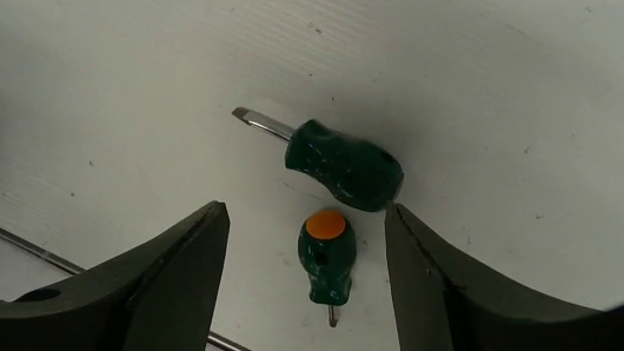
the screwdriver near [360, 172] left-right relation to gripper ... right
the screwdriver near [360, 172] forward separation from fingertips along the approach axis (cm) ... 5.8
